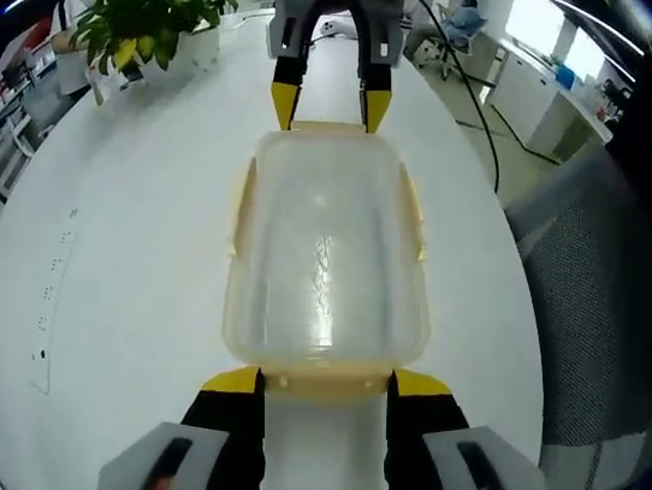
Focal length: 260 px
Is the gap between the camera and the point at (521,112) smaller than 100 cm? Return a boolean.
false

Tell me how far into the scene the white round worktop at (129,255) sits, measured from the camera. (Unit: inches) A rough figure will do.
Estimated at 8 in.

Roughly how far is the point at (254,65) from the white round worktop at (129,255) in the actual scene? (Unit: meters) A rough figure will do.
Just about 0.46 m.

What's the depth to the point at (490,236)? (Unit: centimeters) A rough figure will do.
Roughly 25 cm.

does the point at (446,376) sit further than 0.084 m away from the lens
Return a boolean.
true

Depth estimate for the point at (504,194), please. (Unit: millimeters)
That's 1502 mm.

